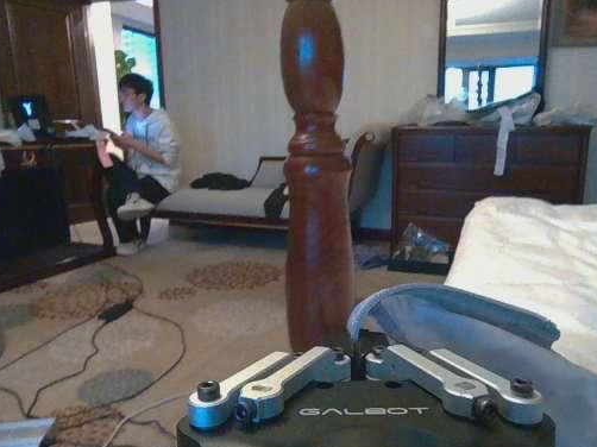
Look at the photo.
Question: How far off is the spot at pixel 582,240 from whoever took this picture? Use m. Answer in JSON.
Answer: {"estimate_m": 1.01}

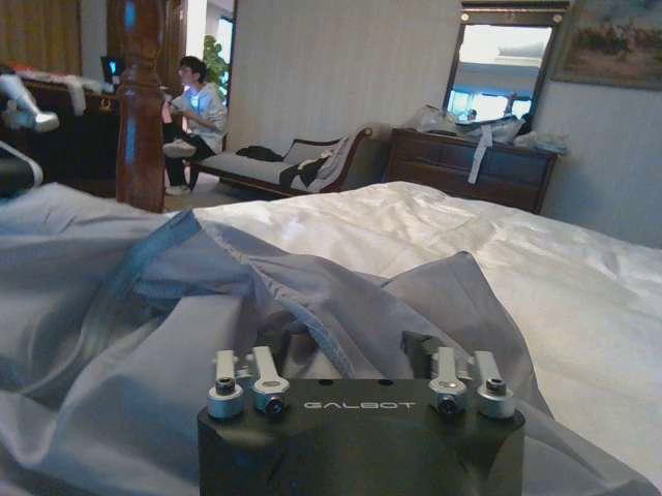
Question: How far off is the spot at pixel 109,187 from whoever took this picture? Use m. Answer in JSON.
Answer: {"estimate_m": 3.24}

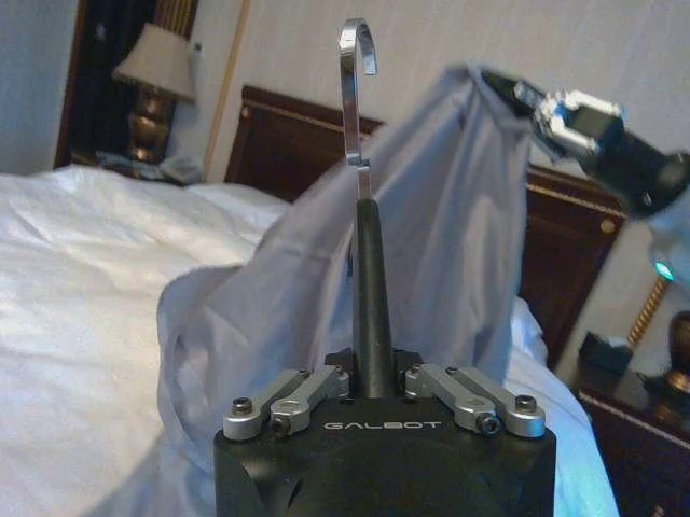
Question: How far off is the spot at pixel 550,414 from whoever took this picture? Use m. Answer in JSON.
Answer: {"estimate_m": 0.82}

